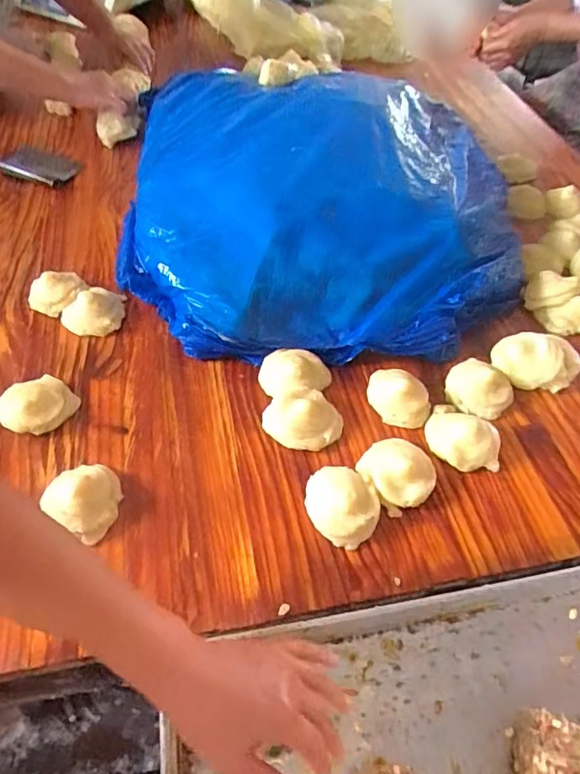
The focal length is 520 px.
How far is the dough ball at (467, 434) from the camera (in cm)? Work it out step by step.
Opposite edges: (425, 438), (500, 438)
True size ~ 8.8 cm
Size in the image = 500 - 425 = 75 px
Depth = focal length * true size / size in the image = 520 * 8.8 / 75 = 61.0 cm
